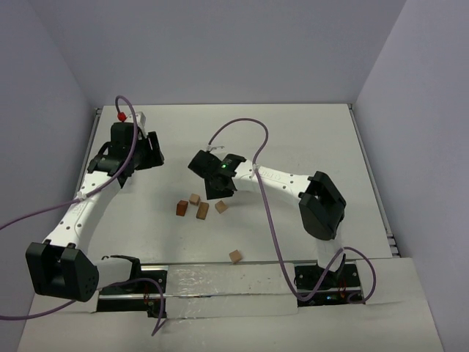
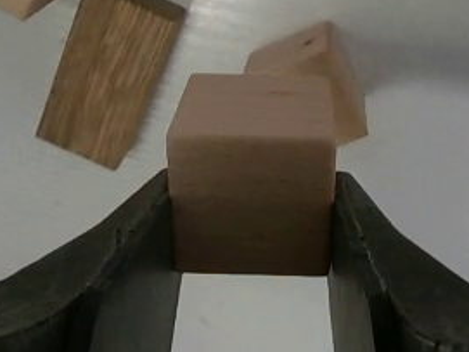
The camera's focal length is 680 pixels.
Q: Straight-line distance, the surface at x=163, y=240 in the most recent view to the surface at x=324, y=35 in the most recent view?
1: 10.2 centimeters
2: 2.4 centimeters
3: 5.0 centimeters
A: 1
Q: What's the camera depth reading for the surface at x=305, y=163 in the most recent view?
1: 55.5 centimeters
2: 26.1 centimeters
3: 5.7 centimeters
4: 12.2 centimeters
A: 4
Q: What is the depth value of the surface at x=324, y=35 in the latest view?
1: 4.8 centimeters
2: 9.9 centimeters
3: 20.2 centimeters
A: 3
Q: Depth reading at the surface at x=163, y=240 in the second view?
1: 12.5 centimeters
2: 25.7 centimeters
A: 1
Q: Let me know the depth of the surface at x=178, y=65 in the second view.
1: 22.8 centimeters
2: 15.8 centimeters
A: 1
